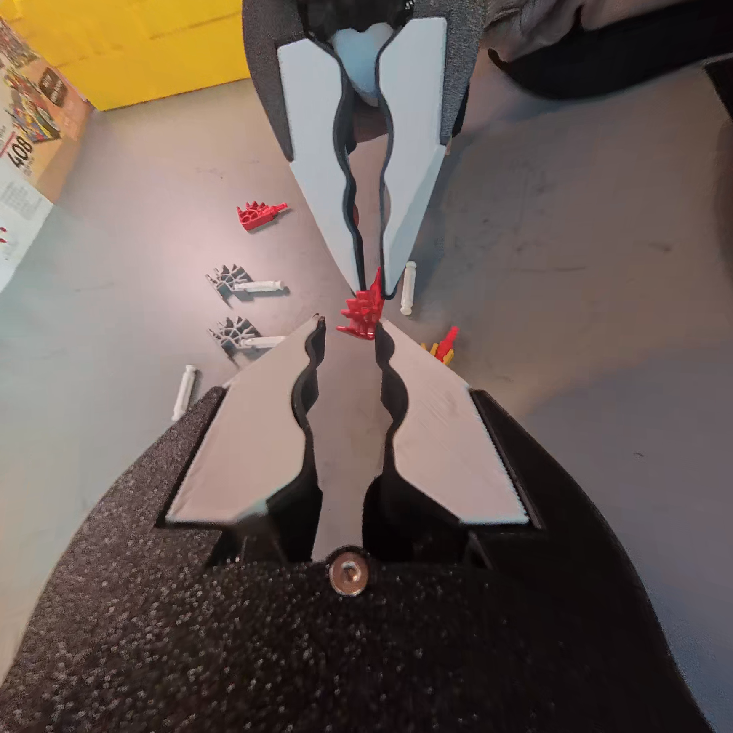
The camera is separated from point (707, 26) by 20.8 centimetres.
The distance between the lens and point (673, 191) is 18.3 centimetres.
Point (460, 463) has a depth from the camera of 7.6 centimetres.
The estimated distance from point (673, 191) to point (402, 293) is 15.2 centimetres.
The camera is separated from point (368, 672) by 4.4 centimetres.
